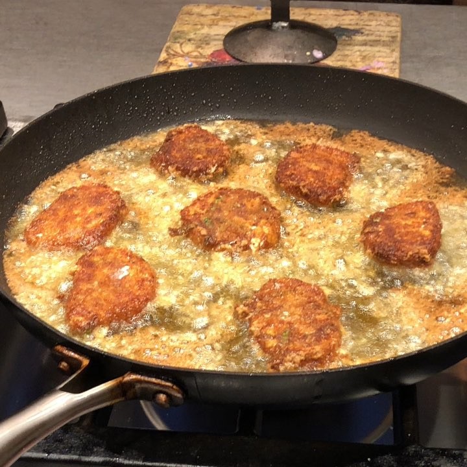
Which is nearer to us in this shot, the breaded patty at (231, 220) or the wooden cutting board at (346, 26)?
The breaded patty
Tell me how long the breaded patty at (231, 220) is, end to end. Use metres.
0.071 m
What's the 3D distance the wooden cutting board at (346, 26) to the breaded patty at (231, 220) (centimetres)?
37.1 cm
